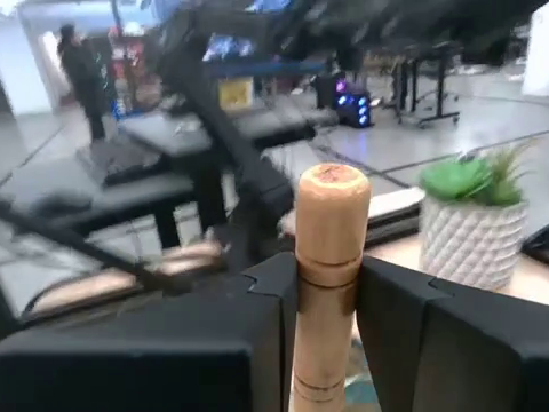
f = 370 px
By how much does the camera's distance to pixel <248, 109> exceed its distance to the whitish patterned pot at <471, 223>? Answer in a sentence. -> The depth of pixel <248, 109> minus the depth of the whitish patterned pot at <471, 223> comes out to 29.2 inches.
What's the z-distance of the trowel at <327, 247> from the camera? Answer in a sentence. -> Along the camera's viewing axis, the trowel at <327, 247> is 3.5 inches out.
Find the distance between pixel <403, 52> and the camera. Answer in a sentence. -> The camera is separated from pixel <403, 52> by 12.3 inches.
